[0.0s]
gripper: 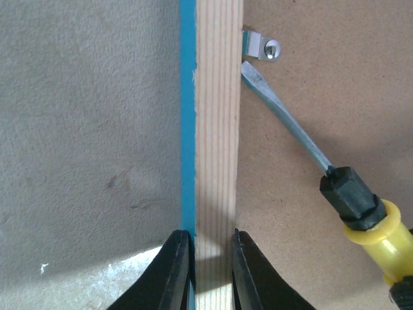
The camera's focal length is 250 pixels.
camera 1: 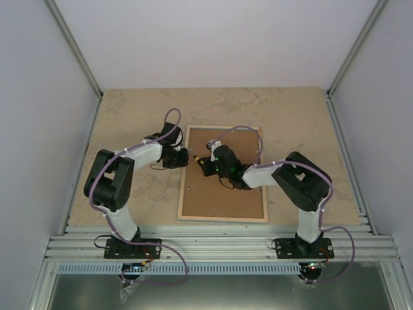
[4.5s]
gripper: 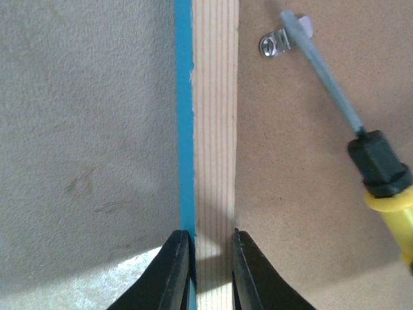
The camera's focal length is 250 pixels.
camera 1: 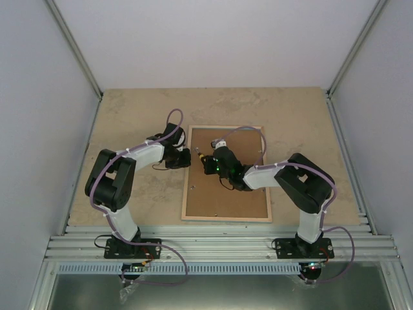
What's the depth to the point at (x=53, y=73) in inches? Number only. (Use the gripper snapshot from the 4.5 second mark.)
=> 3.0
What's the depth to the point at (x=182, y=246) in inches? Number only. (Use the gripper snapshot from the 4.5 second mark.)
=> 3.0
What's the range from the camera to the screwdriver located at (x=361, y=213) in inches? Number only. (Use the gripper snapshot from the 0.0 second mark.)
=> 3.2
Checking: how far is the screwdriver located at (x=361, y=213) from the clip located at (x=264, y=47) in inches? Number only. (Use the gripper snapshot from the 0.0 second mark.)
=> 2.6
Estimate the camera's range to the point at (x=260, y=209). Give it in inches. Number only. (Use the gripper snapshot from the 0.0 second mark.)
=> 4.2
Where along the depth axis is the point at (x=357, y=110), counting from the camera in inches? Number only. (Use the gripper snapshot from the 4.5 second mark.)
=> 4.4
